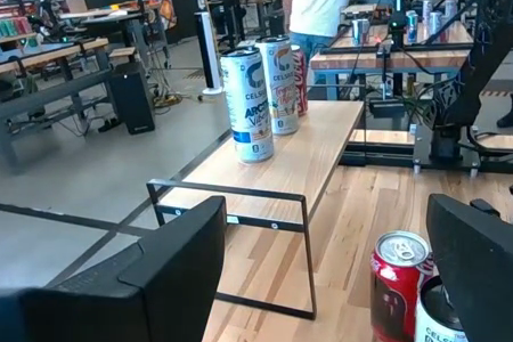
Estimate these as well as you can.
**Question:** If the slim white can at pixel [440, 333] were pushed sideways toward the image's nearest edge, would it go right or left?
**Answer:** Right.

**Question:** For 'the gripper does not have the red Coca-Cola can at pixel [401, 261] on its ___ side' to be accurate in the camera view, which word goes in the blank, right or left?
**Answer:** Left.

